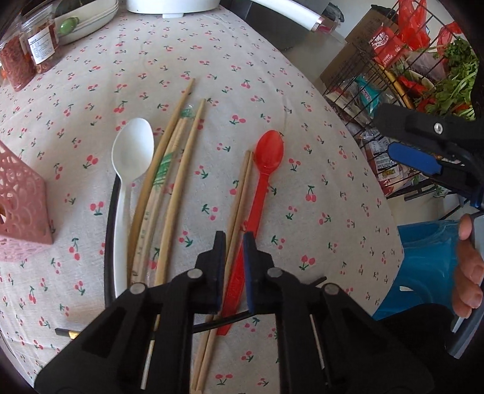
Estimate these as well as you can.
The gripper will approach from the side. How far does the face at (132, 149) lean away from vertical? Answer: 62 deg
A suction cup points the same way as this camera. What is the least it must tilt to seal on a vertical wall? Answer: 66 deg
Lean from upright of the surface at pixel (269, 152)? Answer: 75 deg
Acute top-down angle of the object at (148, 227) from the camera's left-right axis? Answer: 81 deg
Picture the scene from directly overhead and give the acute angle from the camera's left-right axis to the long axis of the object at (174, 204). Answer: 82 deg
